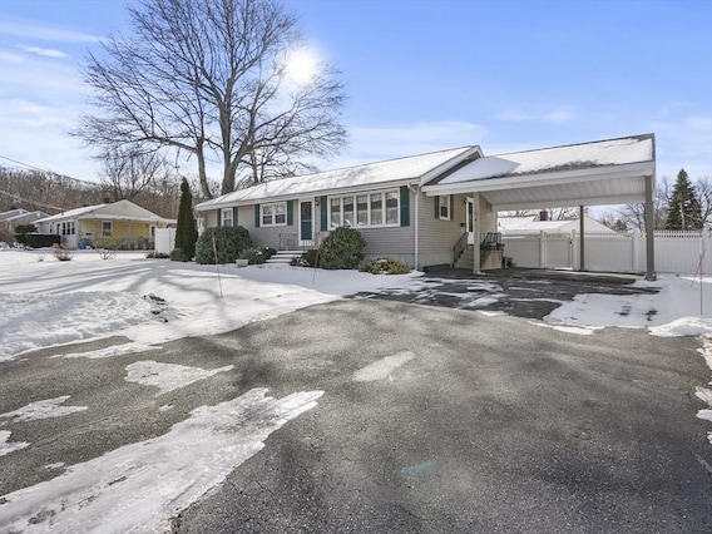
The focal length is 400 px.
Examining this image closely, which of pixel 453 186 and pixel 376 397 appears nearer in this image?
pixel 376 397

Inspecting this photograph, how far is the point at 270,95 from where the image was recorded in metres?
27.5

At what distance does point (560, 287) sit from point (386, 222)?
6.03 metres

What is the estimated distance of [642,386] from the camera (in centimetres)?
354

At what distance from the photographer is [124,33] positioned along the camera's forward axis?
916 inches

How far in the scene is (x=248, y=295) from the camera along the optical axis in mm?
8515

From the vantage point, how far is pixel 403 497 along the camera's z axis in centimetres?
208

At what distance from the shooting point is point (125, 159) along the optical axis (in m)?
25.4

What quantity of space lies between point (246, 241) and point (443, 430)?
51.5 feet

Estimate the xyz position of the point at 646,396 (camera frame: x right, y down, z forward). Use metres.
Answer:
(2.42, 1.08, 3.33)

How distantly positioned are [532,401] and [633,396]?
0.89 m

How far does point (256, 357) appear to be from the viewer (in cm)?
455

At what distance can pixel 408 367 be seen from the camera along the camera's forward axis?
4.11 metres

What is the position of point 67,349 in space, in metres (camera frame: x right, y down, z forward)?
(-3.54, 1.01, 4.96)

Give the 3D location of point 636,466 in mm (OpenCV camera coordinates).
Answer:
(1635, 1166, 2328)

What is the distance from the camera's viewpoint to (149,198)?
5248 cm

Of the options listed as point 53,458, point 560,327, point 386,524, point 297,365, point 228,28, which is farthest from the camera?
point 228,28

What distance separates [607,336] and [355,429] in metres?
4.15

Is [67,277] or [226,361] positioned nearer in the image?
[226,361]

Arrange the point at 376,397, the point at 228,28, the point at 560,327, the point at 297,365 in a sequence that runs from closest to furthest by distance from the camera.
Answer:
the point at 376,397
the point at 297,365
the point at 560,327
the point at 228,28

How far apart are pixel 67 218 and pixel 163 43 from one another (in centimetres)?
2137

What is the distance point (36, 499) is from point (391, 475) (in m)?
1.86

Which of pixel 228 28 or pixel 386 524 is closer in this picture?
pixel 386 524
